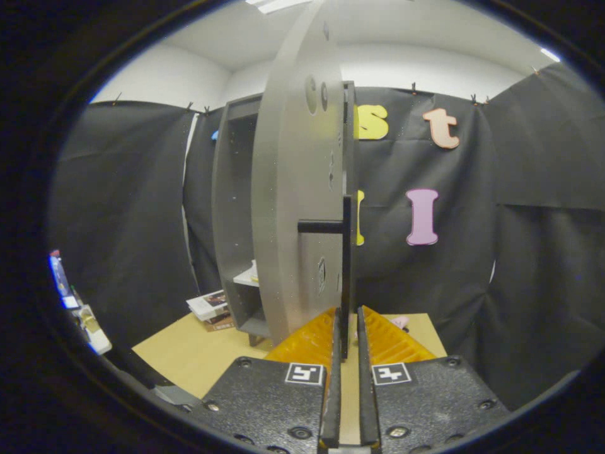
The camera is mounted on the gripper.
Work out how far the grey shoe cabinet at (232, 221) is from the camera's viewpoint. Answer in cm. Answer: 62.5 centimeters
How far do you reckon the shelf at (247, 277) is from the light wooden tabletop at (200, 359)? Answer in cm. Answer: 44.6 centimeters
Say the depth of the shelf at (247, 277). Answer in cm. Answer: 62.6 centimeters
